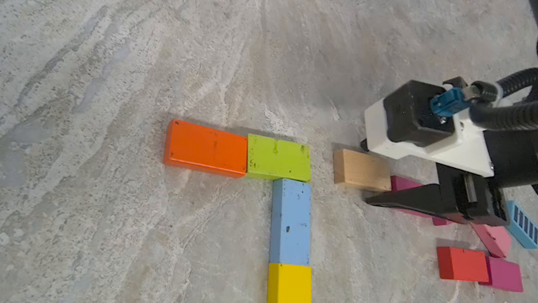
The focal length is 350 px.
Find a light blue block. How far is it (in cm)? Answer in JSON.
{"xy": [290, 193], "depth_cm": 27.4}
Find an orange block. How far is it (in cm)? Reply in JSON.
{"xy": [201, 148], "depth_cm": 24.8}
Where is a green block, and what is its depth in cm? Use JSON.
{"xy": [276, 159], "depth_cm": 27.6}
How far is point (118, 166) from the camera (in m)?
0.23
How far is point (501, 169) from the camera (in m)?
0.25
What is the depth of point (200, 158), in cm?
24.6
